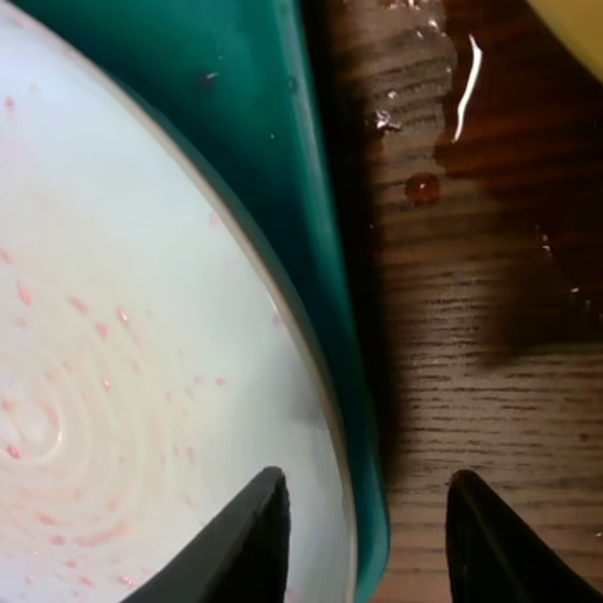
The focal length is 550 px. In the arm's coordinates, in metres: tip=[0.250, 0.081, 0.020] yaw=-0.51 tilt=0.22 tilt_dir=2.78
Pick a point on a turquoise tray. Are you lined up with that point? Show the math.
Turquoise tray: pixel (295, 200)
Spot straight below the gripper: (376, 459)
Gap right in the image ~ -0.017 m
Gap up in the image ~ 0.047 m
Image right, in the arm's axes = (cos(yaw), sin(yaw)) = (cos(-0.51), sin(-0.51)) = (0.873, -0.488)
Image up, in the arm's axes = (-sin(yaw), cos(yaw)) = (0.488, 0.873)
Move = gap right * image right + gap up * image up = -0.017 * (0.873, -0.488) + 0.047 * (0.488, 0.873) = (0.008, 0.049) m
New position = tip + move = (0.250, 0.081) + (0.008, 0.049) = (0.258, 0.130) m
Distance to move = sqrt(0.008**2 + 0.049**2) = 0.050 m
Lined up (within 0.02 m)? 0.050 >= 0.02, so no
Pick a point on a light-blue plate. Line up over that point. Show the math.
Light-blue plate: pixel (37, 335)
Spot straight below the gripper: (376, 459)
Gap right in the image ~ -0.077 m
Gap up in the image ~ 0.013 m
Image right, in the arm's axes = (cos(yaw), sin(yaw)) = (cos(-0.51), sin(-0.51)) = (0.873, -0.488)
Image up, in the arm's axes = (-sin(yaw), cos(yaw)) = (0.488, 0.873)
Move = gap right * image right + gap up * image up = -0.077 * (0.873, -0.488) + 0.013 * (0.488, 0.873) = (-0.061, 0.049) m
New position = tip + move = (0.250, 0.081) + (-0.061, 0.049) = (0.189, 0.130) m
Distance to move = sqrt((-0.061)**2 + 0.049**2) = 0.078 m
Lined up before moving (within 0.02 m)? 0.078 >= 0.02, so no
